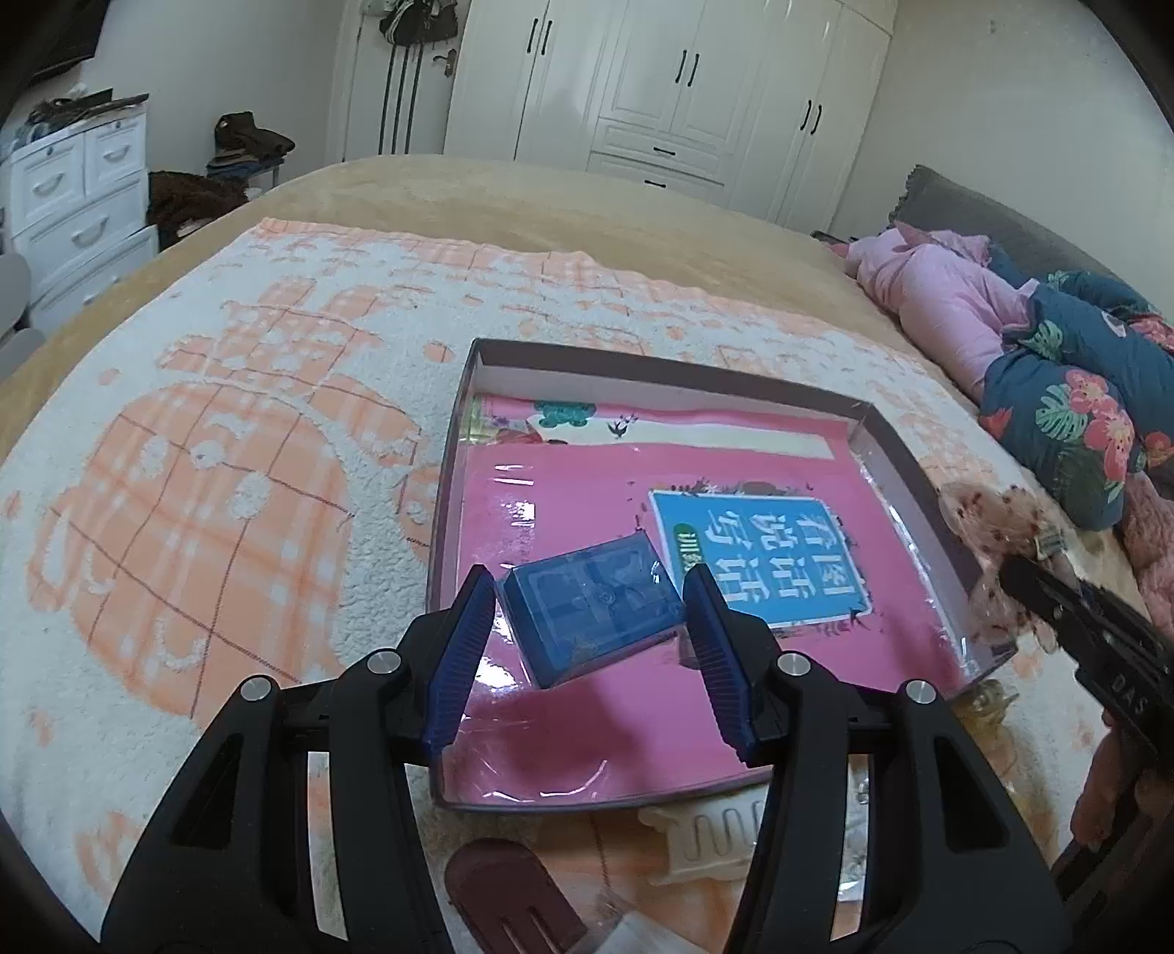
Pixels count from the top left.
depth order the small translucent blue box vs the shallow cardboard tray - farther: The shallow cardboard tray
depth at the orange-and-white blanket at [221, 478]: 17.2 centimeters
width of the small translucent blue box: 2.9 centimeters
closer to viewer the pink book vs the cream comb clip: The cream comb clip
